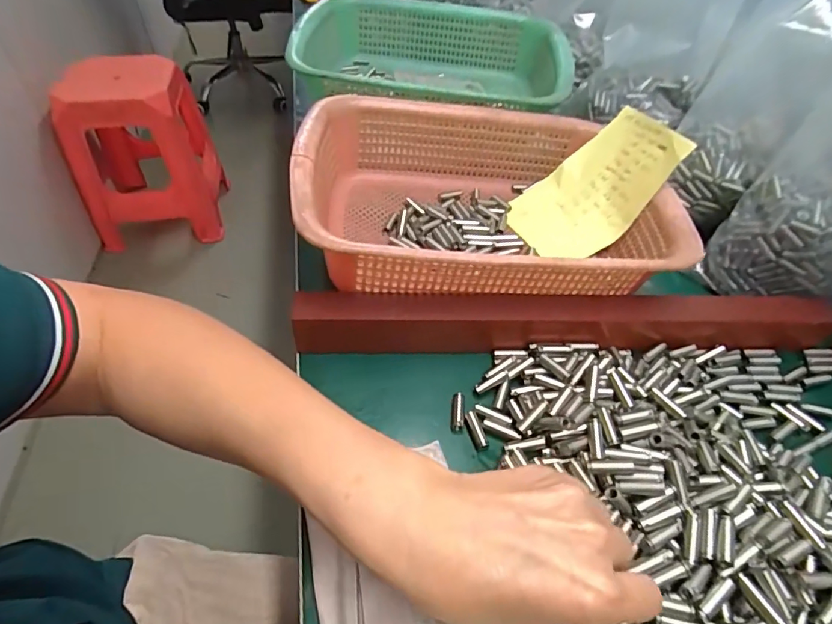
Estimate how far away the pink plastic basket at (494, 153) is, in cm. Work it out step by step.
Edge pixels: (290, 200), (682, 200)
Actual size ≈ 33.5 cm
Size in the image = 682 − 290 = 392 px
Focal length ≈ 470 px
Depth = focal length × actual size ÷ size in the image = 470 × 33.5 ÷ 392 = 40.2 cm
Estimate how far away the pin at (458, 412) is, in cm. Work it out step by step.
Edge pixels: (458, 391), (457, 432)
Actual size ≈ 2.6 cm
Size in the image = √((458 − 457)² + (432 − 391)²) = 41 px
Depth = focal length × actual size ÷ size in the image = 470 × 2.6 ÷ 41 = 29.8 cm
